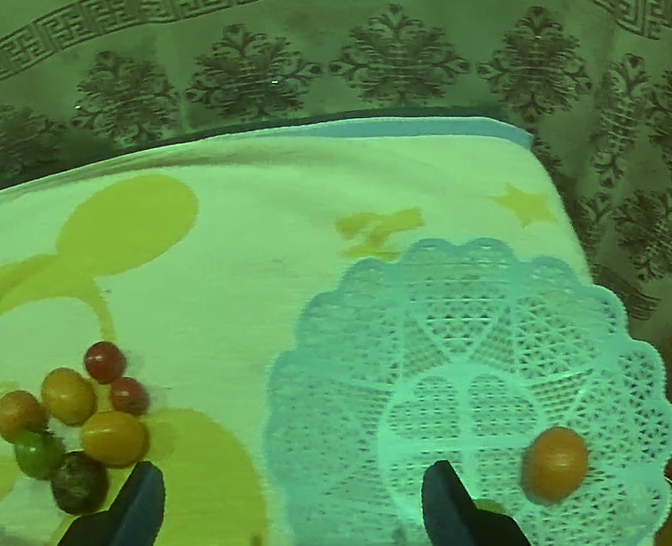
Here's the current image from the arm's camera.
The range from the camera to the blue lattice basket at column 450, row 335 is 289 mm.
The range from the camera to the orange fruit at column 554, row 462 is 211 mm.
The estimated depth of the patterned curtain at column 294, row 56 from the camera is 472 mm.
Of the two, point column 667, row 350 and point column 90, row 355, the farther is point column 667, row 350.
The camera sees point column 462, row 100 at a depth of 506 mm.
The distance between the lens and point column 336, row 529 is 201 mm.
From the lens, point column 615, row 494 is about 200 mm away.
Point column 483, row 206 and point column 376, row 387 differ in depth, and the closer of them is point column 376, row 387.
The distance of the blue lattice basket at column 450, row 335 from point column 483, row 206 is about 127 mm.
